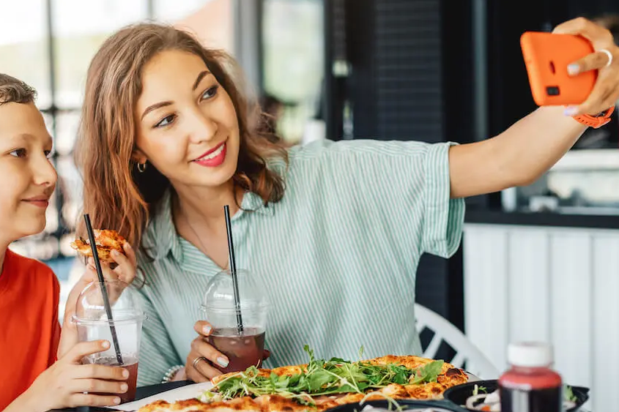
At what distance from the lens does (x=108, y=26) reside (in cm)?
792

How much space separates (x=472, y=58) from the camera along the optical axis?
3.21 meters

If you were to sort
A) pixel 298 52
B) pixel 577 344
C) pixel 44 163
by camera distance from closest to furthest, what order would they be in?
1. pixel 44 163
2. pixel 577 344
3. pixel 298 52

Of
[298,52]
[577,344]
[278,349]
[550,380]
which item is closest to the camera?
[550,380]

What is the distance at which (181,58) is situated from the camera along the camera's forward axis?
1780 mm

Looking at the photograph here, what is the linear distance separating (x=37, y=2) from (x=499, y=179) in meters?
6.28

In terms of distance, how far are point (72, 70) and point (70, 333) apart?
631 cm

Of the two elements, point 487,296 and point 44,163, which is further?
point 487,296

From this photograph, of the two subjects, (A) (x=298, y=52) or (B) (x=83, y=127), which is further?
(A) (x=298, y=52)

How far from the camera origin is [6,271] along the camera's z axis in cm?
159

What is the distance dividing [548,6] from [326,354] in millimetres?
1918

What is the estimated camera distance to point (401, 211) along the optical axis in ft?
6.22

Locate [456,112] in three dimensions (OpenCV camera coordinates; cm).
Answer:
(50, -32, 322)

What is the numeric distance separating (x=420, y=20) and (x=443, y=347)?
1106mm

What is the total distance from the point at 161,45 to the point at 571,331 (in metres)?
1.67

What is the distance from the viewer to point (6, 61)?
23.8 ft

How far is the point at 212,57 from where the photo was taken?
1960 millimetres

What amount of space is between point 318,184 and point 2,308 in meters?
0.68

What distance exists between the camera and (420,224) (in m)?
1.89

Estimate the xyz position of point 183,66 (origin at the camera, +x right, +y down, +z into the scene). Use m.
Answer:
(-0.24, -0.26, 1.76)

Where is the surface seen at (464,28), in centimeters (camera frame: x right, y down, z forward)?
(52, -60, 322)

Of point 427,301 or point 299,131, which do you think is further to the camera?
point 299,131

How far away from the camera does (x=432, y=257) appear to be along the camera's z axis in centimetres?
320
